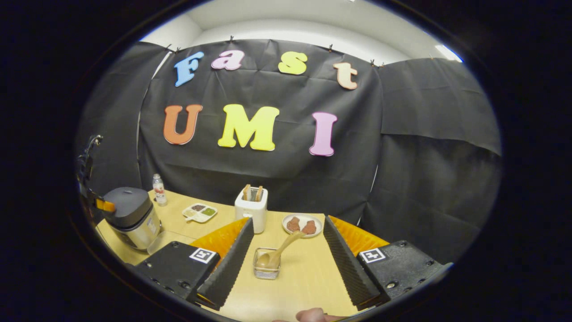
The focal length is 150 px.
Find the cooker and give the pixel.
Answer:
(132, 217)

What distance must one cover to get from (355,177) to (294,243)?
0.672 m

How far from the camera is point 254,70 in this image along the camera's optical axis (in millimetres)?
787

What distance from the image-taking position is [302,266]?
37.1 centimetres

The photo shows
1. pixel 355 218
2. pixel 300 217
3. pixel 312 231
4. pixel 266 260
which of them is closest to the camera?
pixel 266 260

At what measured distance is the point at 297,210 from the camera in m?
0.934

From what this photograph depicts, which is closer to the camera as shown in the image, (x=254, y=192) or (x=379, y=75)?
(x=254, y=192)

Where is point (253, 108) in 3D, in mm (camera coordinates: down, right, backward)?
(-397, -215, -836)

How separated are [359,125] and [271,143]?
0.641 m

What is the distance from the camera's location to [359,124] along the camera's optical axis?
35.78 inches

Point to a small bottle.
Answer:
[157,189]

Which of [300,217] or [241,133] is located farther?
[241,133]

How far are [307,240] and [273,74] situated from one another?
1.127 m

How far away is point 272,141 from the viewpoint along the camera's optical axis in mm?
873

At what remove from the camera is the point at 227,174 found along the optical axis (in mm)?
842

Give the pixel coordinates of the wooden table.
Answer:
(309, 277)

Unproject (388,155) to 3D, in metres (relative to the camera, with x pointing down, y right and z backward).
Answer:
(-0.059, 0.711, -0.827)

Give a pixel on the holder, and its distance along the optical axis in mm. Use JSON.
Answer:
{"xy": [267, 266], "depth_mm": 305}

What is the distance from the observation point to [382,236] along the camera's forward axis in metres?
0.687

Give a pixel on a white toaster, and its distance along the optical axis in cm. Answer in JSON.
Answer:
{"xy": [251, 204], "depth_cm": 53.3}

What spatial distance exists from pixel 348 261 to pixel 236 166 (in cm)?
86.2

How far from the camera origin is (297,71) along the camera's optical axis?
0.839 m
